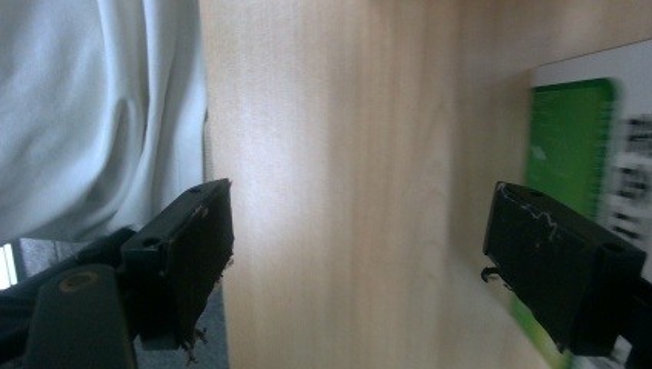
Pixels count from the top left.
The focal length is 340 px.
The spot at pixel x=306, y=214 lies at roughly 192 millimeters from the camera.
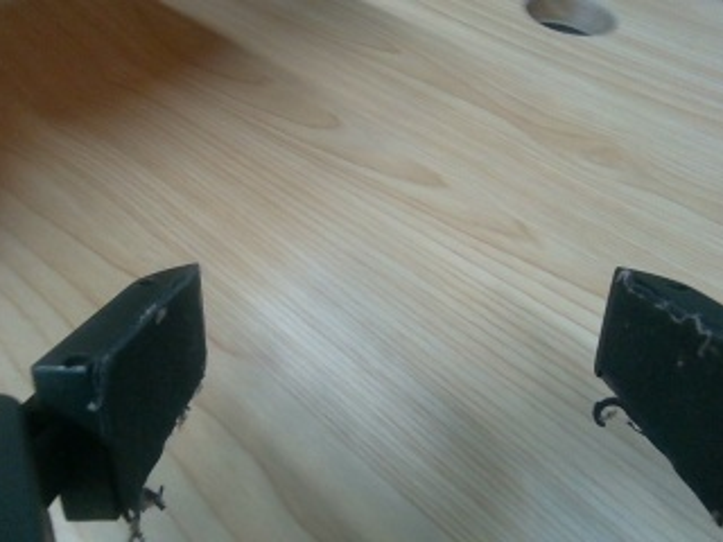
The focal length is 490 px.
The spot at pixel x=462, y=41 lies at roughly 243 millimeters from the camera.
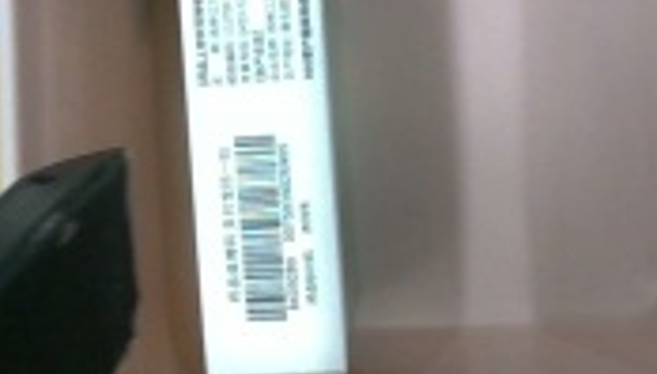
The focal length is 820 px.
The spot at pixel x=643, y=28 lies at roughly 245 millimeters from the camera.
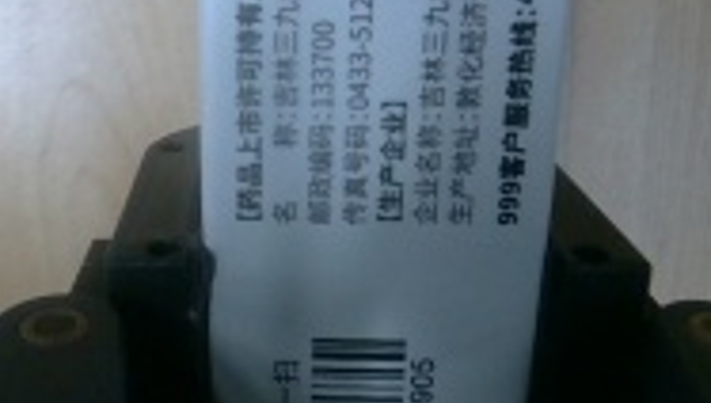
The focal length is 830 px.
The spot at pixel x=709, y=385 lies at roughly 70 millimeters from the camera.
